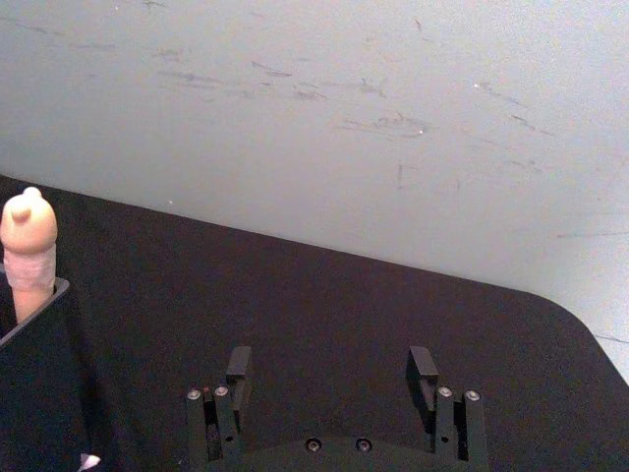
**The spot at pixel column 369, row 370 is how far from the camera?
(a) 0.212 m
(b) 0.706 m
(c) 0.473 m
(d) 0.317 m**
(d) 0.317 m

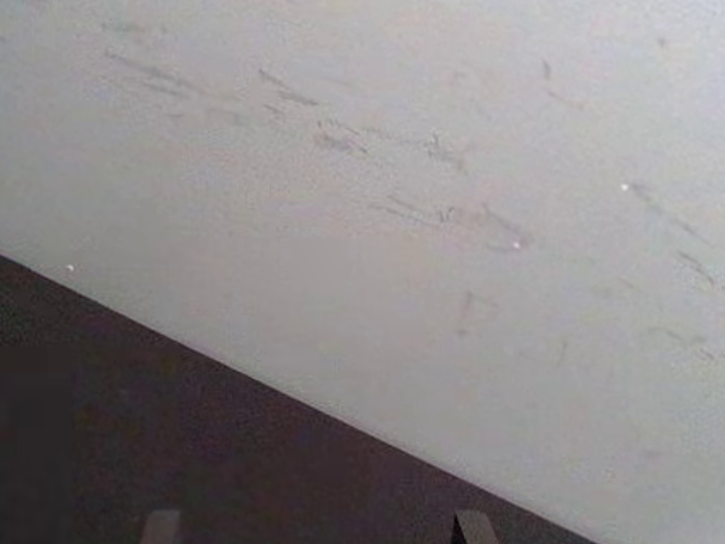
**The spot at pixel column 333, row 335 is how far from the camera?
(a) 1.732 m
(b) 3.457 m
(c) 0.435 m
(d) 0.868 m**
(c) 0.435 m

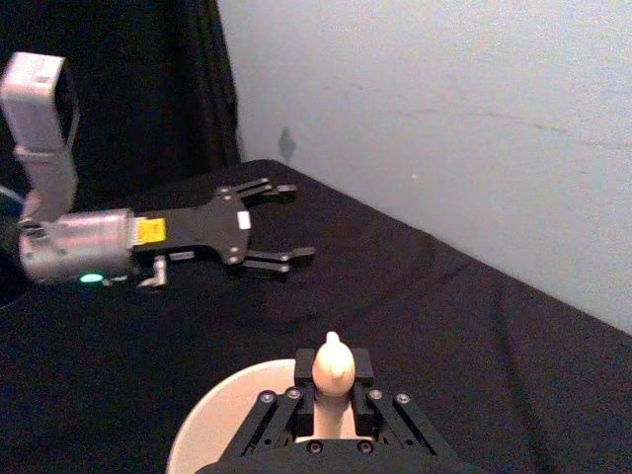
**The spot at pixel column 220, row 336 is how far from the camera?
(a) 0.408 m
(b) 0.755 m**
(a) 0.408 m

